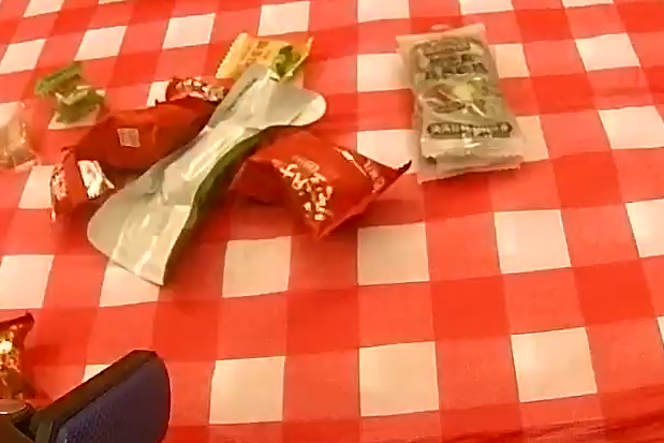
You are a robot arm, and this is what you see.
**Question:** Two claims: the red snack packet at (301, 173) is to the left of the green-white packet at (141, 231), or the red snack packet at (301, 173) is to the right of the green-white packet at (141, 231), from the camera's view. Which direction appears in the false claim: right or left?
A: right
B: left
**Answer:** B

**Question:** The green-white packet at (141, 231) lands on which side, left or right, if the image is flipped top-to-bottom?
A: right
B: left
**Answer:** B

